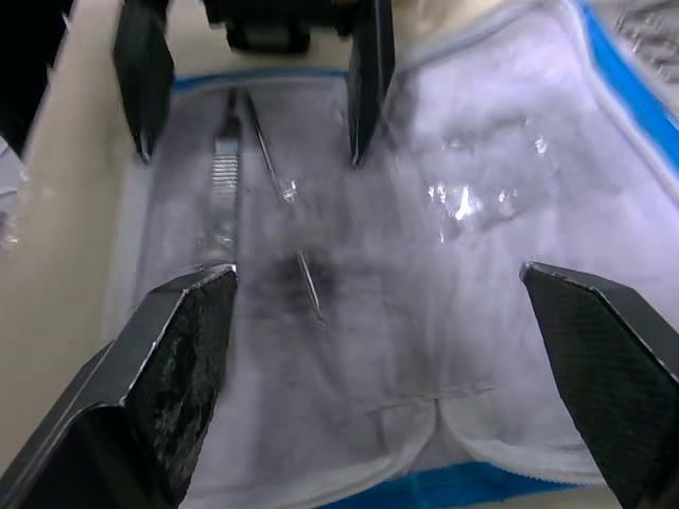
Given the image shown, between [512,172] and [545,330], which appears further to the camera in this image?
[512,172]

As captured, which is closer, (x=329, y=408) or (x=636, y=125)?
(x=329, y=408)

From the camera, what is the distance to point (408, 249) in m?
0.13

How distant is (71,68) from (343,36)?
131 mm

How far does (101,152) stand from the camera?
0.17 metres

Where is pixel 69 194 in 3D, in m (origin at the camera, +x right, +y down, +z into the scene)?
(-0.101, -0.021, 0.154)

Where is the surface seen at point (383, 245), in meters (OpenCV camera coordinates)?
(0.014, -0.001, 0.131)

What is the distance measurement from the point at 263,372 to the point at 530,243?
86 millimetres

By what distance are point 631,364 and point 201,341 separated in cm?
7.0

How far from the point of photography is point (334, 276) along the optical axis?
4.94 inches

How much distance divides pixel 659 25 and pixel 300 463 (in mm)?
262

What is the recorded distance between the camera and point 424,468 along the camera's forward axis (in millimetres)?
98

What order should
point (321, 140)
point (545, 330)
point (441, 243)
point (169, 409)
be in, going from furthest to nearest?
point (321, 140) → point (441, 243) → point (545, 330) → point (169, 409)

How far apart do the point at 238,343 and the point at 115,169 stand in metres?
0.09

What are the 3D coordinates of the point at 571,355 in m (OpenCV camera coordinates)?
(0.046, 0.021, 0.081)

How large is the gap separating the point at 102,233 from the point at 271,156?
6.5cm

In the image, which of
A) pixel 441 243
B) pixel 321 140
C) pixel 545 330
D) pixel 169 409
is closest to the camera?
pixel 169 409

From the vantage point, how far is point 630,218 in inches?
5.01

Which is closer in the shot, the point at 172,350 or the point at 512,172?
the point at 172,350

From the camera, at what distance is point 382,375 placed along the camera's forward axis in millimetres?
110

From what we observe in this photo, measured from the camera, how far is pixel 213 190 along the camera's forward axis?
14.4 centimetres

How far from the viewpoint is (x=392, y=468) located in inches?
3.88

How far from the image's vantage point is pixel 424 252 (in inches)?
5.03
